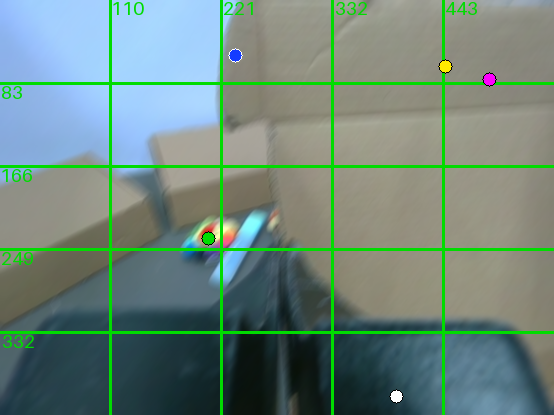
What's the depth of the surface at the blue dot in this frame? Roughly 14.5 centimeters.
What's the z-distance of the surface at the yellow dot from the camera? Roughly 18.8 centimeters.
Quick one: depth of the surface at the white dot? Roughly 2.9 centimeters.
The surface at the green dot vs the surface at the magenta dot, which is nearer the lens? The surface at the magenta dot.
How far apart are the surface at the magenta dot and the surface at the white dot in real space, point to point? Roughly 22.1 centimeters.
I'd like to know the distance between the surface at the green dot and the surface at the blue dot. Roughly 30.9 centimeters.
